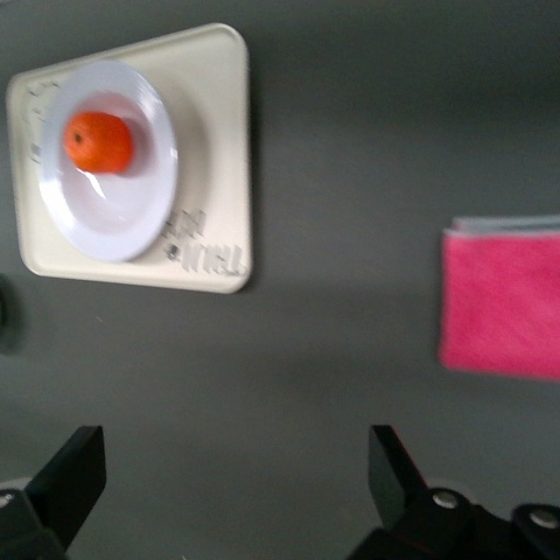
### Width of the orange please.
2.9 inches

